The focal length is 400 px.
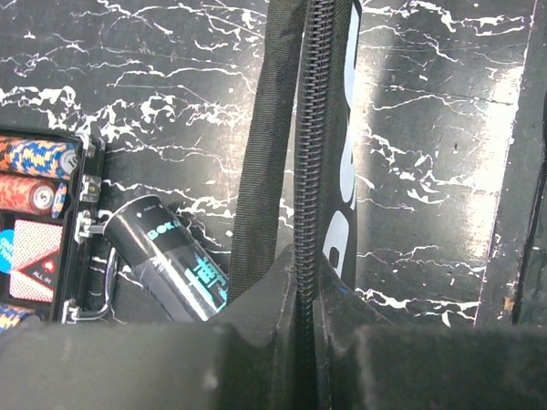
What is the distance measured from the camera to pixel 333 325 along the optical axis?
7.5cm

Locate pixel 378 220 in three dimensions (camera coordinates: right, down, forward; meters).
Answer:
(0.105, 0.016, 0.384)

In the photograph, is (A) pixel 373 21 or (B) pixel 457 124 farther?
(A) pixel 373 21

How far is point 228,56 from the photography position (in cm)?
44.1

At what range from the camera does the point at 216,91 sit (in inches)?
17.41

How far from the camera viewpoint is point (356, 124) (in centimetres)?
39.6

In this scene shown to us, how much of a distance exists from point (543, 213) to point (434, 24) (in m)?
0.213

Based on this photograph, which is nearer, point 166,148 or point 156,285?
point 156,285

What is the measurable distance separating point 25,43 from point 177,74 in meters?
0.217

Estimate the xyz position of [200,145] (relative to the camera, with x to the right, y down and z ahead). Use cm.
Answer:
(-7.9, -6.6, 44.4)

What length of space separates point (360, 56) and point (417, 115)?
8.6cm

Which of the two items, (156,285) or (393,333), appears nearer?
(393,333)

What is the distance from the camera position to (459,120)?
0.368m

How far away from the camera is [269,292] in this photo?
0.097 meters

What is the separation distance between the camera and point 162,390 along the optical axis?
3.1cm

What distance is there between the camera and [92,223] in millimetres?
443

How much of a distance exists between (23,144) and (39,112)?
7.0 cm
